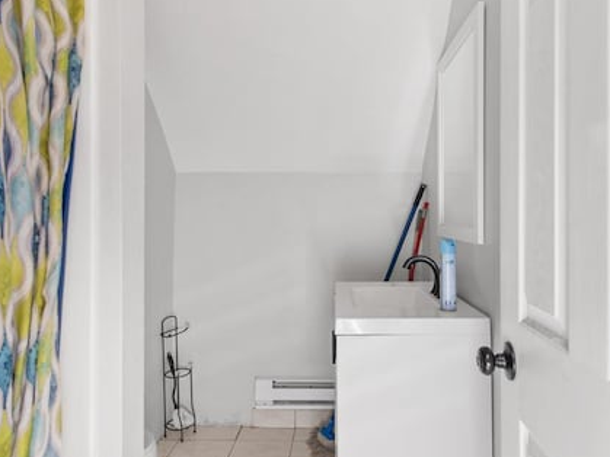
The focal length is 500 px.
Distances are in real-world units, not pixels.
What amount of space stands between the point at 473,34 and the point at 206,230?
1.72 m

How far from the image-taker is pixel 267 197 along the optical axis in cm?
270

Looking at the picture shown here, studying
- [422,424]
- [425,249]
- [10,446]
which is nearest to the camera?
[10,446]

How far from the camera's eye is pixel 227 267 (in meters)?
2.72

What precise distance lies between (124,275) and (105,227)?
123 millimetres

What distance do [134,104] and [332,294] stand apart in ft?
5.45

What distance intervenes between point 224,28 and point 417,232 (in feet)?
4.24

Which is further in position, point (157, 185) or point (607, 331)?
point (157, 185)

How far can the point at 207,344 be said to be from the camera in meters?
2.74

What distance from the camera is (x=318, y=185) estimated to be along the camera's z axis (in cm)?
266

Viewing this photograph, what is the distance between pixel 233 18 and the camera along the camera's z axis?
2.08 m

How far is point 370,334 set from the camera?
143 cm

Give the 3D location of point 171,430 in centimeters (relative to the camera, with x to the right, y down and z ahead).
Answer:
(-68, 103, 265)

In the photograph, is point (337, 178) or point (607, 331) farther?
point (337, 178)

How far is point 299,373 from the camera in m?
2.70

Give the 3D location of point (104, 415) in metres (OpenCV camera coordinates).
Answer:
(-0.47, 0.44, 1.23)

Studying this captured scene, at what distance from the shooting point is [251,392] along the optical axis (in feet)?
8.90

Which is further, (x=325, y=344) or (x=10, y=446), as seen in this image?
(x=325, y=344)

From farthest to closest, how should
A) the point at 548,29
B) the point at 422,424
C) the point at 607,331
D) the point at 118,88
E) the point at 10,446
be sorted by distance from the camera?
the point at 422,424
the point at 118,88
the point at 10,446
the point at 548,29
the point at 607,331

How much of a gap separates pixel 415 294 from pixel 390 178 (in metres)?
0.78

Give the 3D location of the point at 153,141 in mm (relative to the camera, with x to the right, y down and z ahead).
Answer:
(-733, -424, 2456)

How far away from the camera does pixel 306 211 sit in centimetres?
268

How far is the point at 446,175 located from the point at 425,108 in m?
0.48
